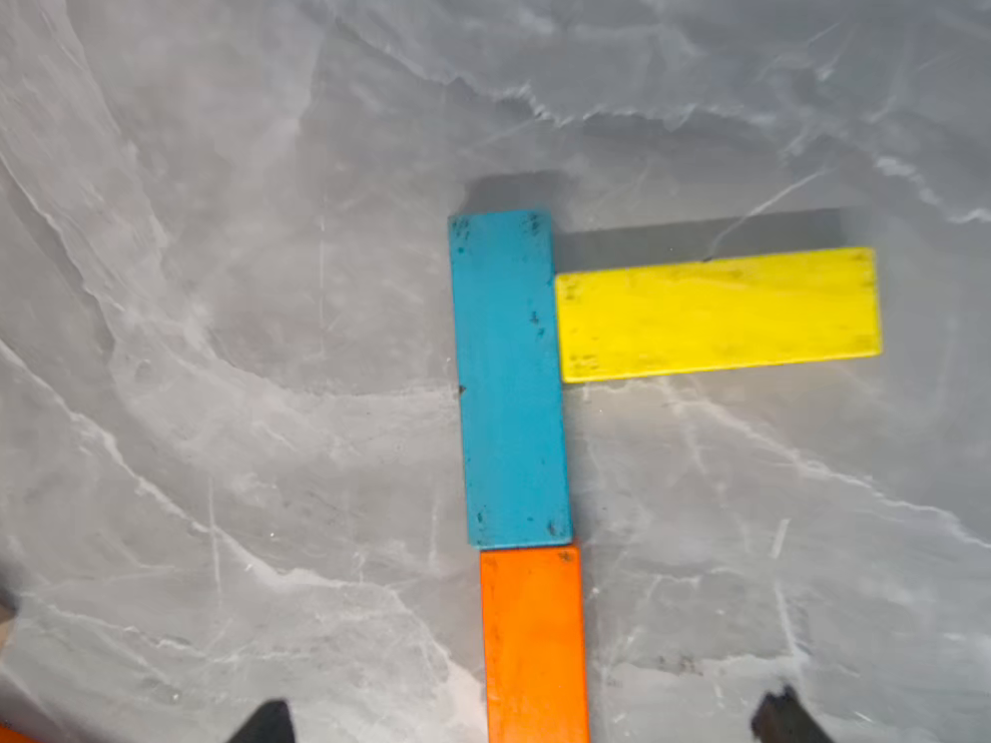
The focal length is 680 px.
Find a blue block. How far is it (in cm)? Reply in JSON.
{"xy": [507, 382], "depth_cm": 19.4}
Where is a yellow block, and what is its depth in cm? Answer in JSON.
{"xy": [755, 310], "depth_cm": 19.2}
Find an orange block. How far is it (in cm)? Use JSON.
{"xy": [534, 590], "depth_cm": 19.3}
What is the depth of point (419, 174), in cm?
21.1
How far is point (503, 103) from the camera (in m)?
0.211
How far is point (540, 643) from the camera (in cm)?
19.3
